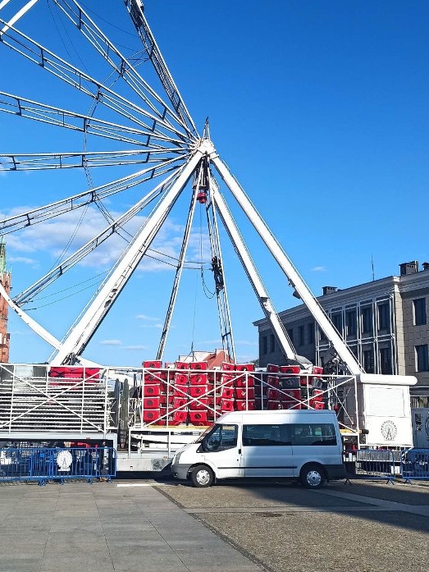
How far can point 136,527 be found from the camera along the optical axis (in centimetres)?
1441

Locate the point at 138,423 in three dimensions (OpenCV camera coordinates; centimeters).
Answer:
(-268, 479, 2524)

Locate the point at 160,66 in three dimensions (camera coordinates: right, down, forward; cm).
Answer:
(-227, -919, 2982)

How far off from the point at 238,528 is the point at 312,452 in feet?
29.8

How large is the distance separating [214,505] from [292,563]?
7235 mm

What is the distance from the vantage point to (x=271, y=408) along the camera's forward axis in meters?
27.3

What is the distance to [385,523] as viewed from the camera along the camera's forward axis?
15374 millimetres

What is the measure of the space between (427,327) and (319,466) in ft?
108

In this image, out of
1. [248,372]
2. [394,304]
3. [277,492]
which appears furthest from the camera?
[394,304]

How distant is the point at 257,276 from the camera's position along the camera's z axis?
29.7 m

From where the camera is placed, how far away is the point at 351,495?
70.0ft

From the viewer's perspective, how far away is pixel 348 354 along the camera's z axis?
2831 cm

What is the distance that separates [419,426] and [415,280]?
17821 millimetres

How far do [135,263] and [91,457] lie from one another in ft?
26.0

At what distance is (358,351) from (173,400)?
36.8m

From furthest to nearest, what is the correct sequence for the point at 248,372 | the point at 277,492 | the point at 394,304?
the point at 394,304
the point at 248,372
the point at 277,492

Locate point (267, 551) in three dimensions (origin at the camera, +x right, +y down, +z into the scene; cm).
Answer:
(86, 431, 1187)

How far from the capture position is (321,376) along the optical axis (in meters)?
28.0

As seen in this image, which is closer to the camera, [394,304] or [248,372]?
[248,372]

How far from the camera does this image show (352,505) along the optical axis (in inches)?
736

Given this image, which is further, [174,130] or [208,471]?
[174,130]

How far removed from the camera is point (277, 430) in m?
22.9

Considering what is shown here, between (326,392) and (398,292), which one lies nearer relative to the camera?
(326,392)
